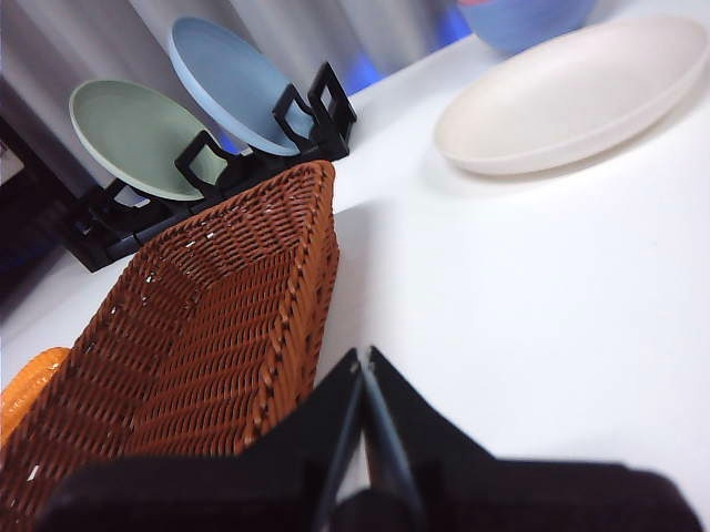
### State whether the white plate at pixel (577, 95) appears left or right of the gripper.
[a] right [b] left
[a] right

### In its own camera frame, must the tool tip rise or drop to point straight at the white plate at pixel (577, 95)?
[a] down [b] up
[b] up

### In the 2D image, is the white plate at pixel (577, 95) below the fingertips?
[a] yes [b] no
[b] no

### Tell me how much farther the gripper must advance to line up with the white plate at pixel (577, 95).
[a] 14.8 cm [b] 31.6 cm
[b] 31.6 cm

